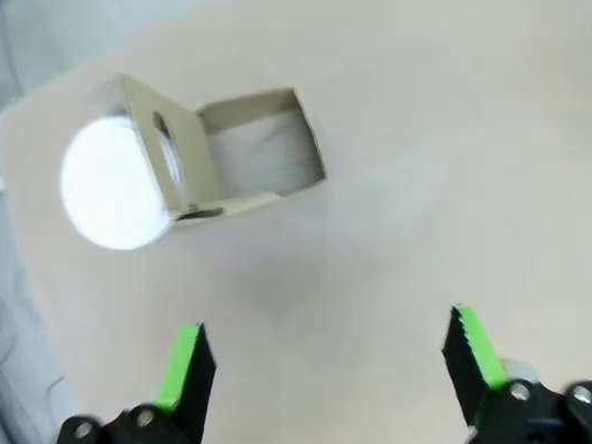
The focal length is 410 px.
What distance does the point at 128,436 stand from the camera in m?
0.087

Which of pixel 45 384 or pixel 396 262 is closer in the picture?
pixel 396 262

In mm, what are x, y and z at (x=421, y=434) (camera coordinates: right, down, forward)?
(149, 253, 429)

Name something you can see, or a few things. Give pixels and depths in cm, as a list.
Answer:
- carrier (258,161): 42.6 cm

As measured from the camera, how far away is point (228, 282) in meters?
0.434

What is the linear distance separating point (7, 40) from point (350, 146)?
5.994ft

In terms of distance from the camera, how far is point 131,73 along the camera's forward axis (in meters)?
0.431

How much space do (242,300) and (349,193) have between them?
16.1 cm

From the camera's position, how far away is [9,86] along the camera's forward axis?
141.0cm

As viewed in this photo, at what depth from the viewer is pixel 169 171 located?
9.22 inches

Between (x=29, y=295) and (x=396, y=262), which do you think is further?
(x=29, y=295)

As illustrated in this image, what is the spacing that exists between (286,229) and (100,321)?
0.251 meters

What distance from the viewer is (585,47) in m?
0.397

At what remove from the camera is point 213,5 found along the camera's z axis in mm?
423

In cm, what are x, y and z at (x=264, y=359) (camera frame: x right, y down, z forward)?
(-3.5, 15.1, 43.5)

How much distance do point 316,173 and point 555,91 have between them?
306 millimetres

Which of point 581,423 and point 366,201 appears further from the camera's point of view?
point 366,201

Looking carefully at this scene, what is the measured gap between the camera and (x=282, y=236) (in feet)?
1.406
